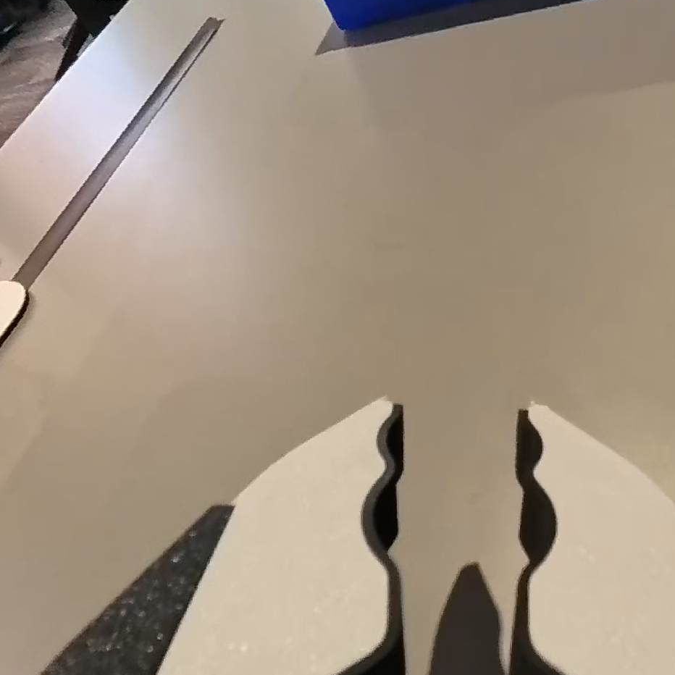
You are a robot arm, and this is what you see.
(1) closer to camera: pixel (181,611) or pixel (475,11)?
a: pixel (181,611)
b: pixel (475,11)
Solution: a
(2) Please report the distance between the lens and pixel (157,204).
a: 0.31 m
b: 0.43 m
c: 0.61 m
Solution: b
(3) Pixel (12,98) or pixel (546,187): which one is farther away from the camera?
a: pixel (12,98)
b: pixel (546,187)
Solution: a
